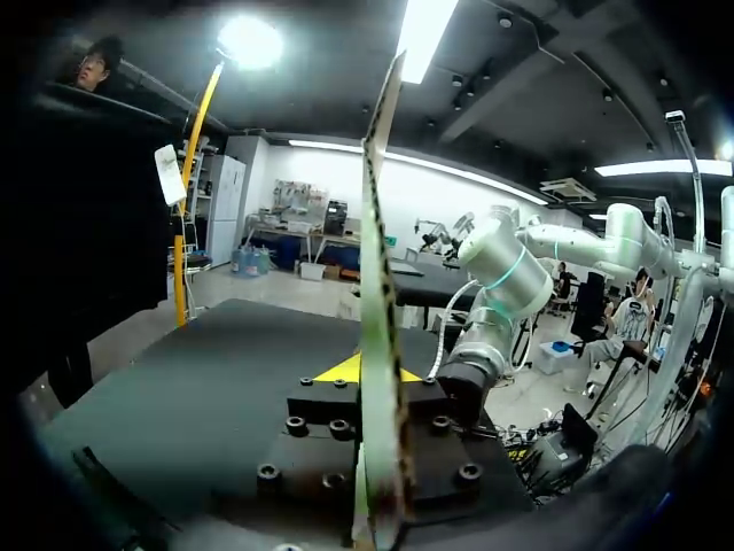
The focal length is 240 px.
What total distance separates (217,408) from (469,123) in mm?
4179

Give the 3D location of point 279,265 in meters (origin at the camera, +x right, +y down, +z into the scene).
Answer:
(-1.694, -0.073, 4.363)

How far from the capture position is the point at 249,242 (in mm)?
4240

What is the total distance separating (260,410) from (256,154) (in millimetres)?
4943

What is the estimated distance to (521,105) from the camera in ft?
7.890

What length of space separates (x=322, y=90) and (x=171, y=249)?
11.287ft

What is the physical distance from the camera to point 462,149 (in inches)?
171.37

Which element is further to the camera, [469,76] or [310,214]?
[310,214]

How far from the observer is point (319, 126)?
4220mm

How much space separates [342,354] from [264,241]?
4.323 meters

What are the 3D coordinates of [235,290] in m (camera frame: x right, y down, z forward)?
(-1.734, 0.278, 2.810)

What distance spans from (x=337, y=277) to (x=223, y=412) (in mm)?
4066

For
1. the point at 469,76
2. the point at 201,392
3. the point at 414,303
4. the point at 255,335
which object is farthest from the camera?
the point at 469,76

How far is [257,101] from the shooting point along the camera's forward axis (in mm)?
3381

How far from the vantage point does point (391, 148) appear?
436.4cm

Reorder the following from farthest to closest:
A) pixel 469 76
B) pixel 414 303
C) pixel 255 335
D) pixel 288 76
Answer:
pixel 288 76 > pixel 469 76 > pixel 414 303 > pixel 255 335

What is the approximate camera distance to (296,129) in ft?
13.826

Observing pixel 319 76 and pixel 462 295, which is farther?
pixel 319 76

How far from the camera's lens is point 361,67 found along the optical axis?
2.472 m

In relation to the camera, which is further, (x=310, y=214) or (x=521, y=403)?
(x=310, y=214)

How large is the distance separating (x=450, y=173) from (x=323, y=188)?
2746 millimetres

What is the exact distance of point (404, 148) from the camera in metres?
4.357

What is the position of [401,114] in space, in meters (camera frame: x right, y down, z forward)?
(0.618, -2.920, 3.859)
